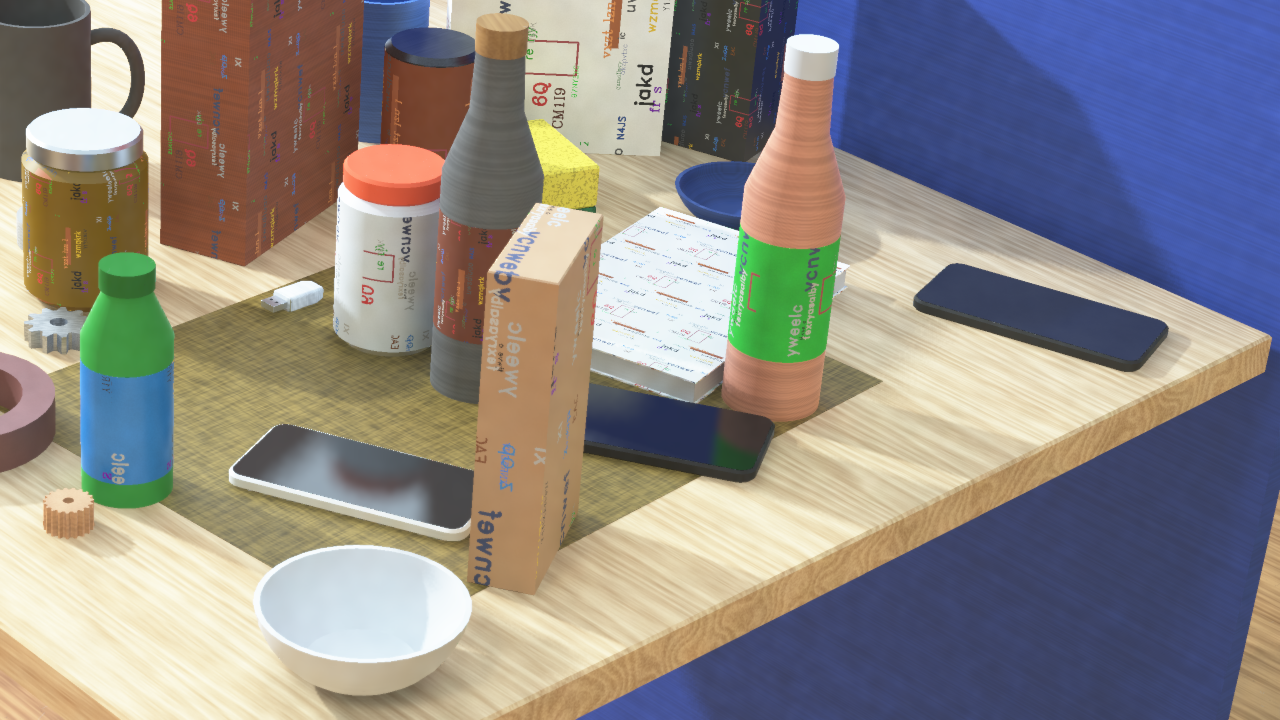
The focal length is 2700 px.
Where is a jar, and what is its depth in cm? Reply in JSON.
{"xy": [81, 201], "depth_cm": 163.9}
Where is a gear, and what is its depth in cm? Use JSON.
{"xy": [68, 513], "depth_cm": 143.4}
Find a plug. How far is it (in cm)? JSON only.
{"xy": [294, 297], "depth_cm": 170.0}
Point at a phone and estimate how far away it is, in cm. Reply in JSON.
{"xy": [675, 434], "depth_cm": 158.5}
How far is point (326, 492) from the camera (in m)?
1.491
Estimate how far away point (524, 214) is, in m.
1.568
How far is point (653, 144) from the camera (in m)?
1.974
